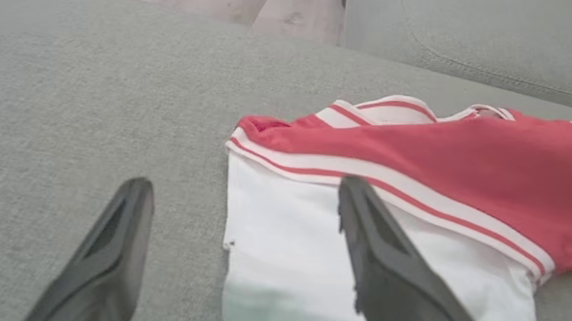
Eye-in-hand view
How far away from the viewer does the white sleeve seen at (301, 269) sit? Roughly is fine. 8 inches
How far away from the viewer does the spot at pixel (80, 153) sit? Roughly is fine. 9 inches
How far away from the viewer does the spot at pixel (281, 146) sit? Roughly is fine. 10 inches
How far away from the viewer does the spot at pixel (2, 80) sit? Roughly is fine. 10 inches
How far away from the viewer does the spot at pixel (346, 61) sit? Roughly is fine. 16 inches
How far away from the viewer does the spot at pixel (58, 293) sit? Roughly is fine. 3 inches
